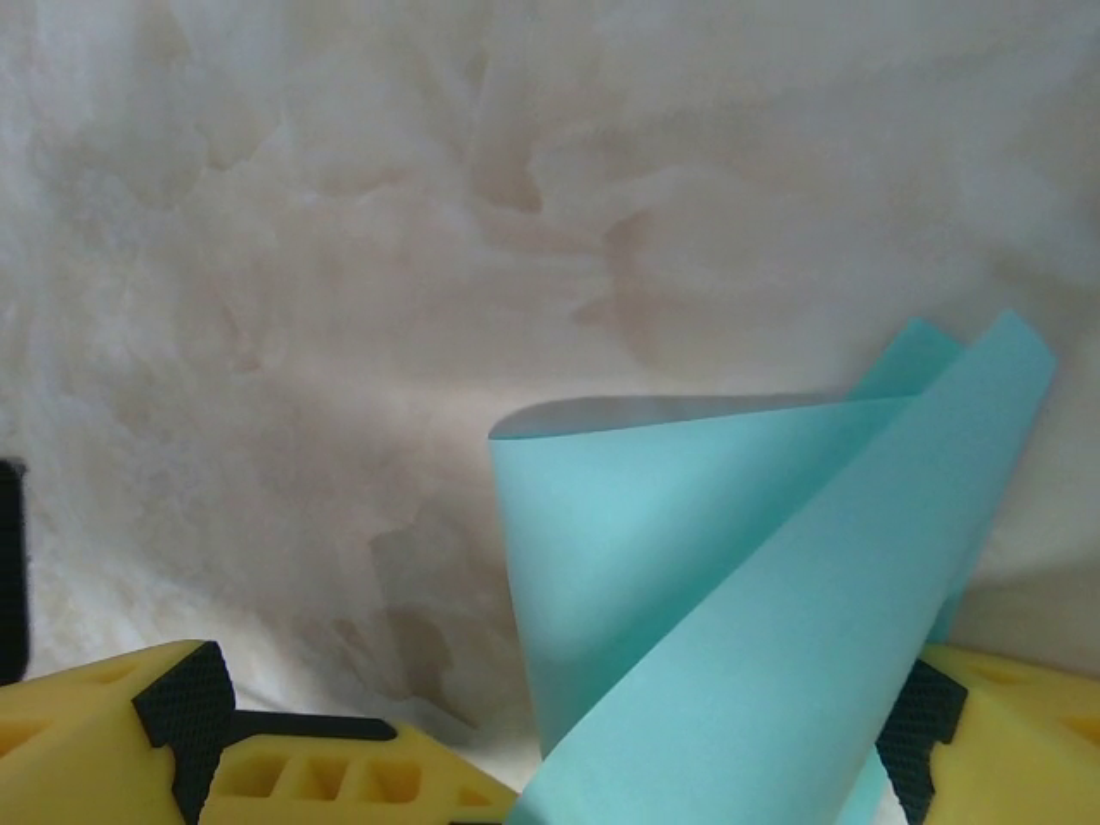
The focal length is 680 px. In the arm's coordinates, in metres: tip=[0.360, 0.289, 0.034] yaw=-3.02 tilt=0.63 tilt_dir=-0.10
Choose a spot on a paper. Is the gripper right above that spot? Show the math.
Paper: at (743, 514)
Where the gripper would land: (628, 604)
Gap right in the image ≈ 0.017 m
Gap up in the image ≈ 0.020 m
Image right, in the arm's axes = (cos(yaw), sin(yaw)) = (cos(-3.02), sin(-3.02)) = (-0.993, -0.121)
Image up, in the arm's axes = (-sin(yaw), cos(yaw)) = (0.121, -0.993)
Move = gap right × image right + gap up × image up = 0.017 × (-0.993, -0.121) + 0.020 × (0.121, -0.993) = (-0.014, -0.022) m
New position = tip + move = (0.360, 0.289) + (-0.014, -0.022) = (0.346, 0.267) m
Length of the move = √((-0.014)² + (-0.022)²) = 0.026 m
Lined up (within 0.02 m)? 0.026 ≥ 0.02, so no
